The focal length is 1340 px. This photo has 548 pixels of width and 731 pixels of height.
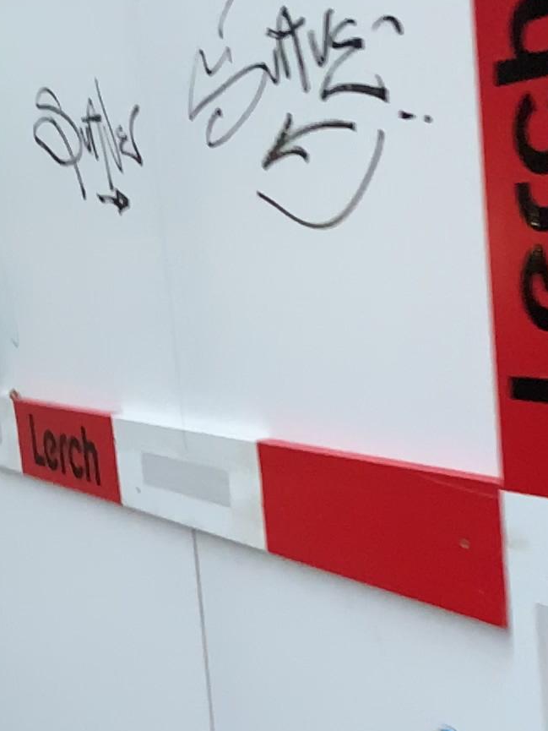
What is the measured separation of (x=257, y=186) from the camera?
5.41 feet

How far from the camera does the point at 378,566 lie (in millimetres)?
1476

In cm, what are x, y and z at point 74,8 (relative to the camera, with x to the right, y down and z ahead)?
(-29, -52, 206)

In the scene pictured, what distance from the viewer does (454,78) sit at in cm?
126

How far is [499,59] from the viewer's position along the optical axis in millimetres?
1181

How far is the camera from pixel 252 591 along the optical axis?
5.92ft

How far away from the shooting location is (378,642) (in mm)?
1527

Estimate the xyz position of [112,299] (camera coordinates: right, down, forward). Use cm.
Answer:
(-25, -10, 213)

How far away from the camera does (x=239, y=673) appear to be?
1.88 meters

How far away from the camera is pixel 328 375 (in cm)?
156

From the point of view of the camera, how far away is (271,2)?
1573 mm
